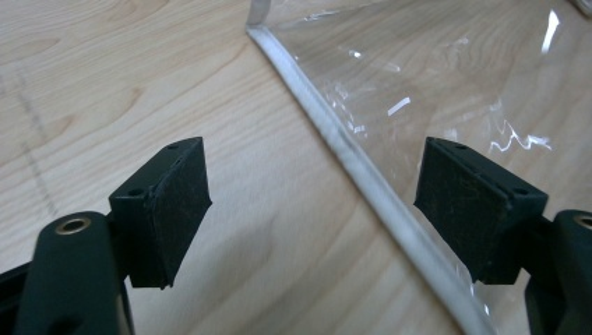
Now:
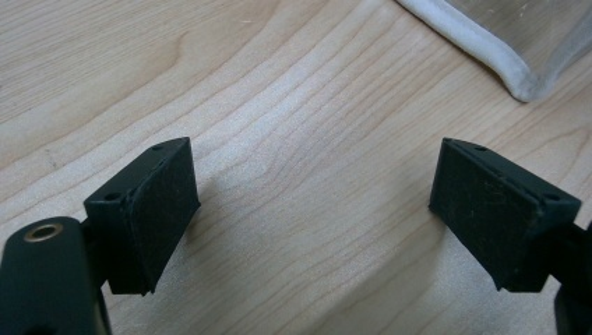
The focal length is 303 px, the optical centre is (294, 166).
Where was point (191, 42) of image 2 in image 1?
[281, 227]
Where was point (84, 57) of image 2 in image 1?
hidden
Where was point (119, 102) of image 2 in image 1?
[212, 307]
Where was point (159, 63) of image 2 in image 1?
[251, 254]
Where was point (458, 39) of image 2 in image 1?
hidden
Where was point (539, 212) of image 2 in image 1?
on the gripper
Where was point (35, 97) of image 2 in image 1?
hidden
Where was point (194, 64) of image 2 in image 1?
[288, 257]
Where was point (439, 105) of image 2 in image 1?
hidden
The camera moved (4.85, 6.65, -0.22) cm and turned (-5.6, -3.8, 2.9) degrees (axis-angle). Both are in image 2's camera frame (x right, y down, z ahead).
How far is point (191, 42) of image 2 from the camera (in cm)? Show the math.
In image 1: (281, 227)
Lens distortion: small
Without the rotation = (281, 227) rotated by (5.6, 3.8, -2.9) degrees = (303, 197)
Disparity in y = 197 - 42 = 155 px
Pixels from centre = 197 - 166 = 31 px
Depth = (focal length · move down - pixels from centre · move ahead) / disparity = (303 · 6.65 - 31 · (-0.22)) / 155 = (2014.95 - (-6.82)) / 155 = 2021.77 / 155 = 13.0 cm
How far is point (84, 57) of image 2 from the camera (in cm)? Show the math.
In image 1: hidden, so can't triangulate
Depth ≈ 12.6 cm
